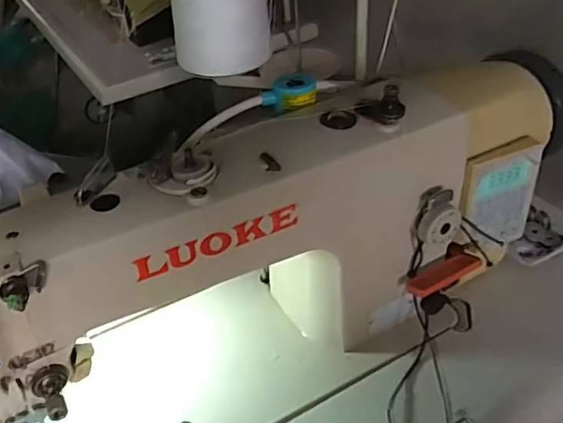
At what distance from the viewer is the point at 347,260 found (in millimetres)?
492

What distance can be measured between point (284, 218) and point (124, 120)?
214.9 centimetres

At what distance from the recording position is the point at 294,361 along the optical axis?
21.19 inches

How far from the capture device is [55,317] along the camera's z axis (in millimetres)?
365

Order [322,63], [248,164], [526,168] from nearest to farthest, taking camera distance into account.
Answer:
[248,164]
[526,168]
[322,63]

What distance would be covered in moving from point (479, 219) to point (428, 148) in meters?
0.113

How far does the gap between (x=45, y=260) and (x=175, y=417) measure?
0.739 feet

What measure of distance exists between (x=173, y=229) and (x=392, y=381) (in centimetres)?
26.4

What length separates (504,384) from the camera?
52.9 cm

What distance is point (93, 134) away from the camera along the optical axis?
238.1cm

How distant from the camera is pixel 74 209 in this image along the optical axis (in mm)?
380

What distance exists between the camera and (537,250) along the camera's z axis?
2.179ft

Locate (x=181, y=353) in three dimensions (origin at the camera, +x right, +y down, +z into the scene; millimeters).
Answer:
(-98, 137, 548)

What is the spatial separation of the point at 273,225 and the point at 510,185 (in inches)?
9.81

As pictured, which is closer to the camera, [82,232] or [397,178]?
[82,232]

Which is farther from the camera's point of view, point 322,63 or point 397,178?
point 322,63

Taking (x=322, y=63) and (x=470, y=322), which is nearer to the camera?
(x=470, y=322)

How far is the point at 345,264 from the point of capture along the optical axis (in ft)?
1.611

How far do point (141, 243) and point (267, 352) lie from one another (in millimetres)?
226

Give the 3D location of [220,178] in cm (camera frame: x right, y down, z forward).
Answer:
(-4.5, -2.5, 40.4)

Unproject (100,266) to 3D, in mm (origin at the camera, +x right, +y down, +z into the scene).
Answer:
(-120, 36, 364)

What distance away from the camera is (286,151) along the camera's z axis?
0.424 m

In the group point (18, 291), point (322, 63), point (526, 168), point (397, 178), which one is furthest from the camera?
point (322, 63)
